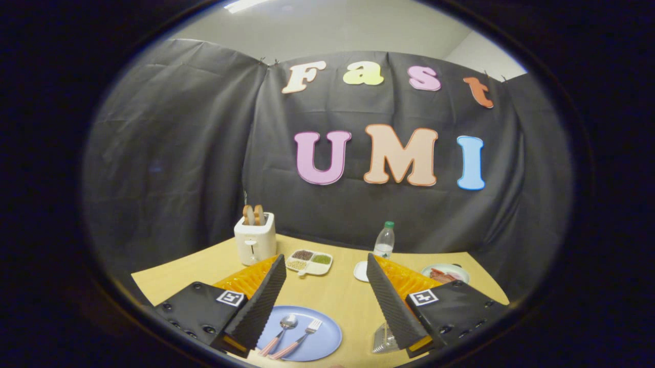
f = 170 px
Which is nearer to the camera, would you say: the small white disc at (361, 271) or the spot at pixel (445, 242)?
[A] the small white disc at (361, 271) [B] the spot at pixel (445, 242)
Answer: A
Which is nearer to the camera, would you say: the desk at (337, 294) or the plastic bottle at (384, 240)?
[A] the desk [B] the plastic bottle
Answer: A
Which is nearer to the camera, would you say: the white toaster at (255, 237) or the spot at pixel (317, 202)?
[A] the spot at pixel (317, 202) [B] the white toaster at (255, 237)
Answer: B
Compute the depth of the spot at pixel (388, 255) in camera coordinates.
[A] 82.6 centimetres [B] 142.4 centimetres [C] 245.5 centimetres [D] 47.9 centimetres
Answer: D
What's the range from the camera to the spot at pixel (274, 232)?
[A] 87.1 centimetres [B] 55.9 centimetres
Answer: B
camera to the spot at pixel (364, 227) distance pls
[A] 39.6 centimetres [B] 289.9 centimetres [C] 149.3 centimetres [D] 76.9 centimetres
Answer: D
